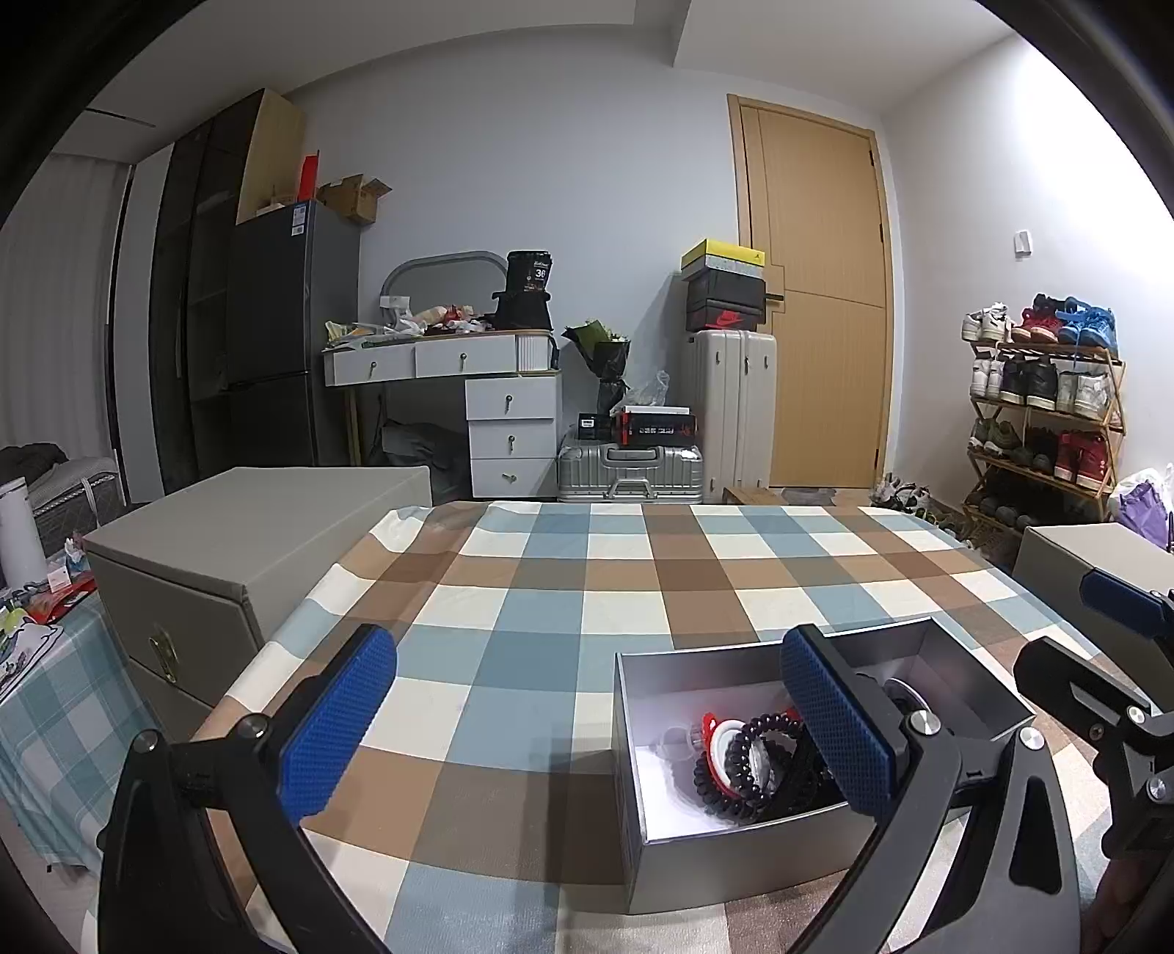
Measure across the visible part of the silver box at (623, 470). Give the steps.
Physical size ≈ 46.7 cm
Endpoints: (557, 470), (701, 472)
Size in the image = sqrt((701 - 557)^2 + (472 - 470)^2) = 144 px
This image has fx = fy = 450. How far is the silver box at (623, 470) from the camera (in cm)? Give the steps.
Distance from the camera = focal length * physical size / size in the image = 450 * 46.7 / 144 = 145.9 cm
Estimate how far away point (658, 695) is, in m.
0.195
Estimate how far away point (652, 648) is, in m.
0.293
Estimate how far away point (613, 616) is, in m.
0.333
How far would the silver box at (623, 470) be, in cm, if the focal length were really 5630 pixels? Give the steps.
Distance from the camera = focal length * physical size / size in the image = 5630 * 46.7 / 144 = 1825.8 cm
